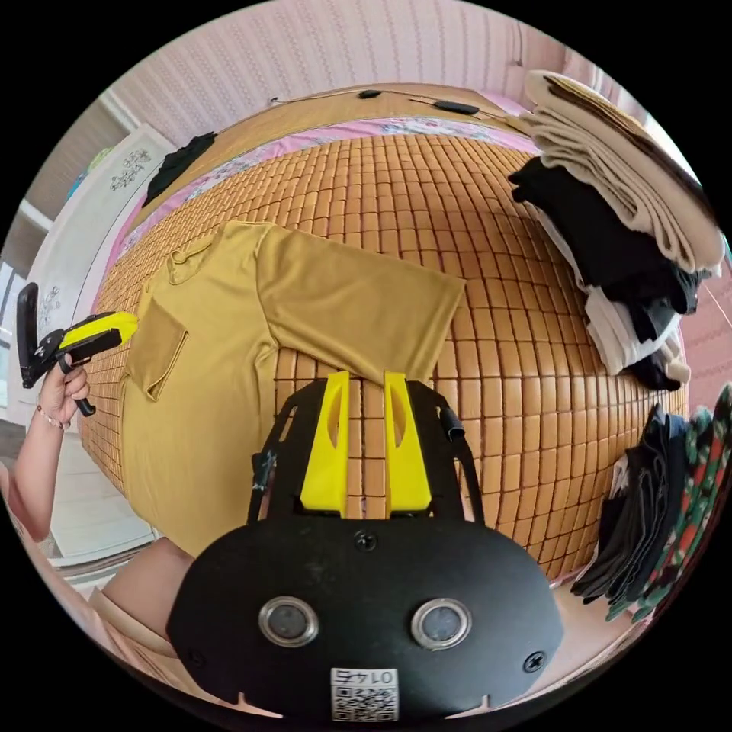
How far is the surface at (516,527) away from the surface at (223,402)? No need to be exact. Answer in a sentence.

The direct distance between the surface at (516,527) and the surface at (223,402) works out to 0.33 m.

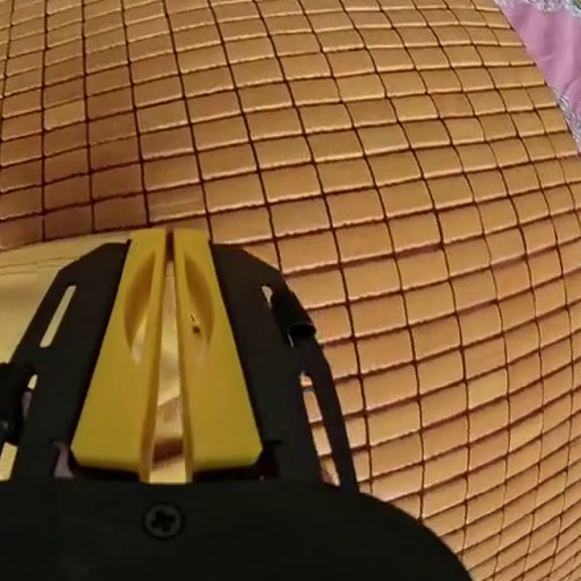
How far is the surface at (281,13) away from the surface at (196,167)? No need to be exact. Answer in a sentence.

The direct distance between the surface at (281,13) and the surface at (196,167) works out to 0.15 m.

